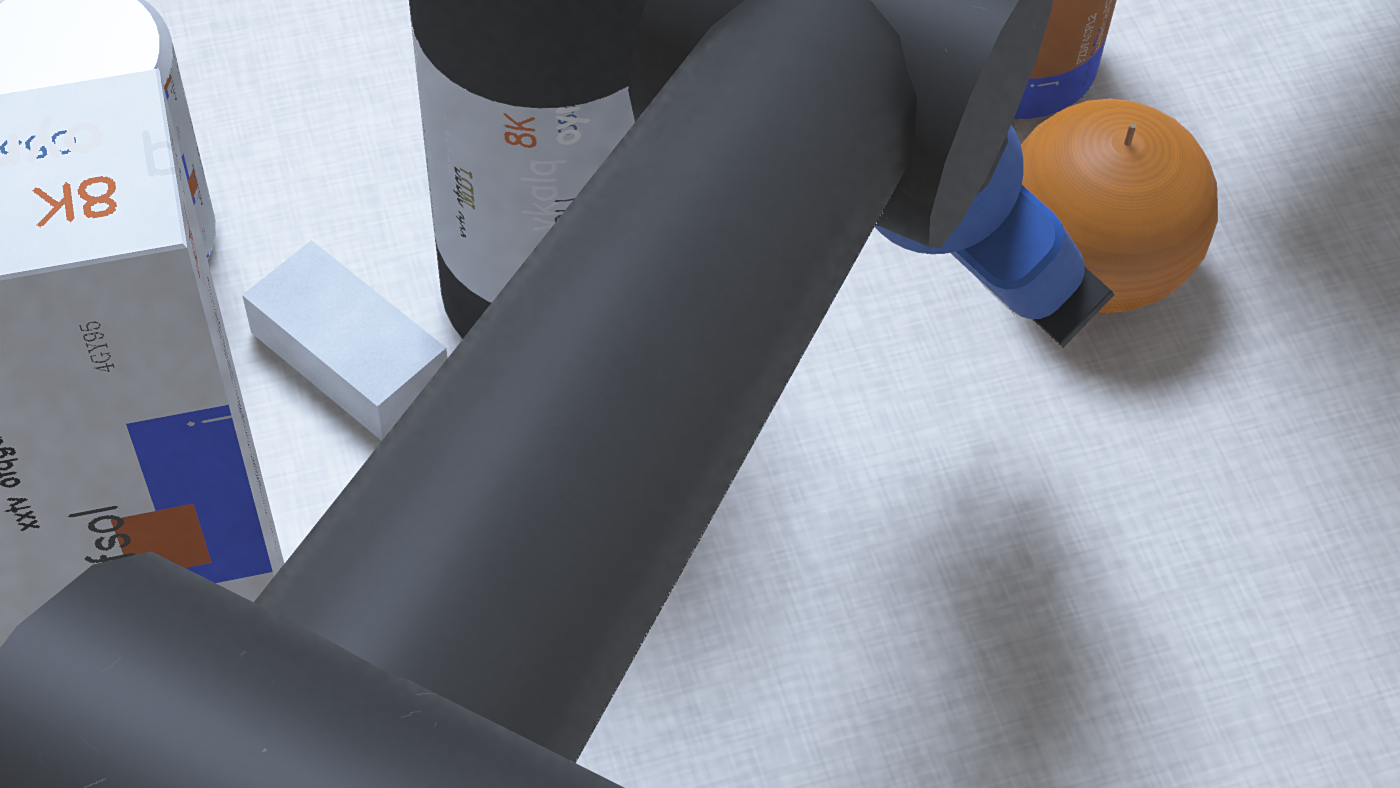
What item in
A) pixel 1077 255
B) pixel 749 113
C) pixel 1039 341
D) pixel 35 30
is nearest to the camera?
pixel 749 113

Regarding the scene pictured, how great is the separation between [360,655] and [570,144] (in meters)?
0.417

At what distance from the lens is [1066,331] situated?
0.713m

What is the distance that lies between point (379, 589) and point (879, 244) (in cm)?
55.9

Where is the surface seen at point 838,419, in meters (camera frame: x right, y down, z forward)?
(0.052, 0.009, 0.845)

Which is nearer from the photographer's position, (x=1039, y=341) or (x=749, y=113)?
(x=749, y=113)

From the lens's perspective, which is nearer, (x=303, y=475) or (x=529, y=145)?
(x=529, y=145)

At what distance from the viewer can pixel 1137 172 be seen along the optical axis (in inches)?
32.27

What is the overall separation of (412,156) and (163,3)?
0.134 m

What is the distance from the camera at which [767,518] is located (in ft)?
2.693

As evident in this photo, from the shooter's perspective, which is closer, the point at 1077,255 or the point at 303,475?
the point at 1077,255

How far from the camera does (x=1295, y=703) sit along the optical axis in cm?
78.7

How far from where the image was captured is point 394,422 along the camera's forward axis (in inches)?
32.70

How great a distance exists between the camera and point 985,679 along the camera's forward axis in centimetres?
78.9

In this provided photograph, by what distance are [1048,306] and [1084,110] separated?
16.0cm

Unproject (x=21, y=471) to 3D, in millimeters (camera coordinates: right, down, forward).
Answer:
(-166, 19, 556)

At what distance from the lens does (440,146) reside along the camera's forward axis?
765 mm

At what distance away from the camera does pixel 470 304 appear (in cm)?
83.1

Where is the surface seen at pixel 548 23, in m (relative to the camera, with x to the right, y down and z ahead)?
(-0.046, -0.112, 0.688)

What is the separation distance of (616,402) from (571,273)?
4.0 centimetres

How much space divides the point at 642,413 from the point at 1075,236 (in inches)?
17.68

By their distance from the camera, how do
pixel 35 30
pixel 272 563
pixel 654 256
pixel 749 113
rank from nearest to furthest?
pixel 654 256 → pixel 749 113 → pixel 272 563 → pixel 35 30

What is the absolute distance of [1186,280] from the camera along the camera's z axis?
0.850 m
